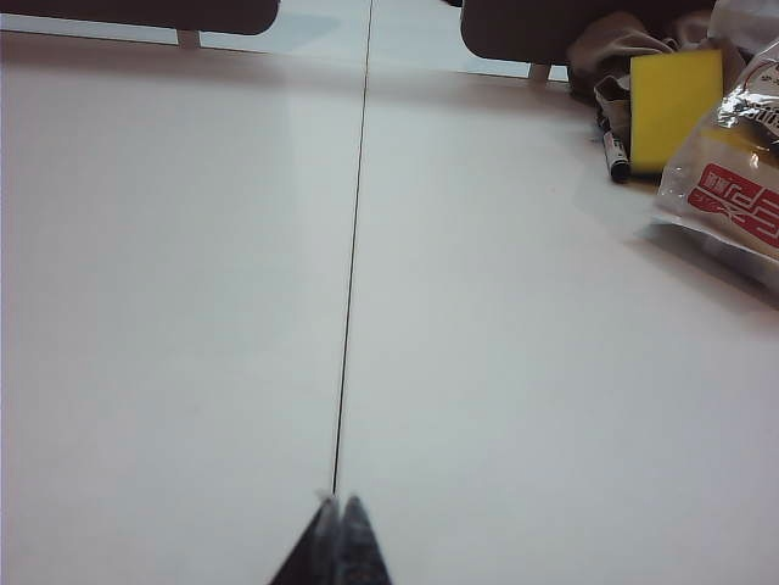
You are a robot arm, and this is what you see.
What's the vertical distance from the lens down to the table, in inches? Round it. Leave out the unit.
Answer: 8
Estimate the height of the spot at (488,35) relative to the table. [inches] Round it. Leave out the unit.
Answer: 2
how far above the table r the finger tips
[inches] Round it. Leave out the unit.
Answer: 4
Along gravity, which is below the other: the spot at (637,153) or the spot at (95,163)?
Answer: spot at (95,163)
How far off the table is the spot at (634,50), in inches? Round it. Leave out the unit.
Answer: 3
